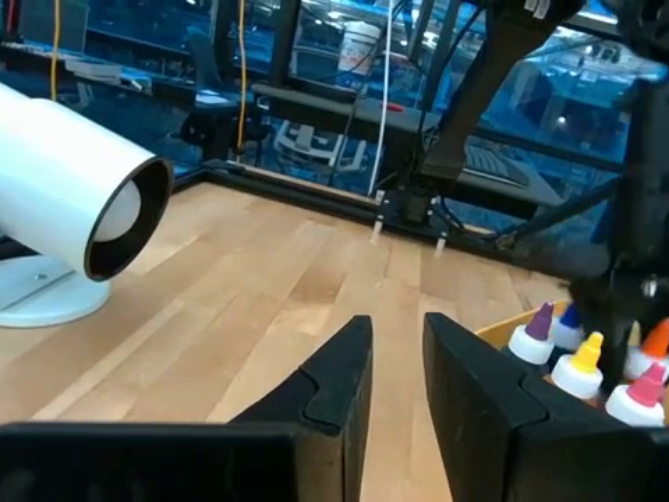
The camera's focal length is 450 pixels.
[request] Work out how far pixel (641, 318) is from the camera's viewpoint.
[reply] 30.1 centimeters
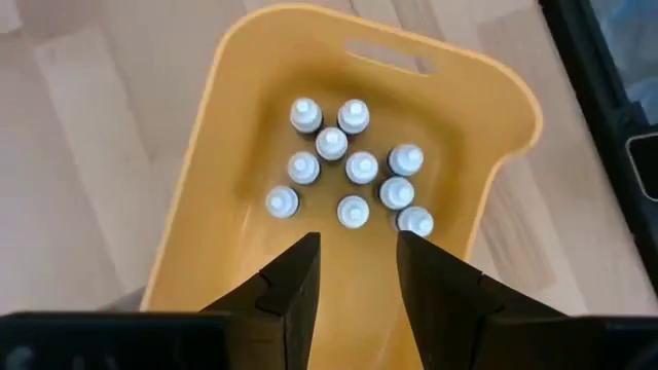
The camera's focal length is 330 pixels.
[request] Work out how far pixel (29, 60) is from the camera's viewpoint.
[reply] 22.5 centimeters
